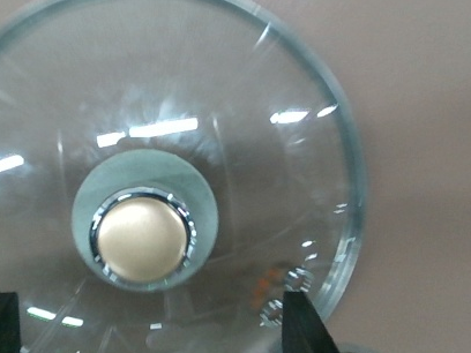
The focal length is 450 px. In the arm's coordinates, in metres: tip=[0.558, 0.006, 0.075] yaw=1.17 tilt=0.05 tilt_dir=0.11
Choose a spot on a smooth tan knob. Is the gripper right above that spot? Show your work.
Smooth tan knob: at (142, 234)
Going straight down, the gripper lands at: (154, 273)
Offset right in the image ≈ -0.005 m
Offset up in the image ≈ 0.016 m
Image right, in the arm's axes = (cos(yaw), sin(yaw)) = (cos(1.17), sin(1.17)) = (0.390, 0.921)
Image up, in the arm's axes = (-sin(yaw), cos(yaw)) = (-0.921, 0.390)
Move = offset right × image right + offset up × image up = -0.005 × (0.390, 0.921) + 0.016 × (-0.921, 0.390) = (-0.017, 0.002) m
Target = tip + move = (0.558, 0.006) + (-0.017, 0.002) = (0.541, 0.008) m
Length of the move = √((-0.017)² + 0.002²) = 0.017 m
Lined up (within 0.02 m)? 0.017 < 0.02, so yes
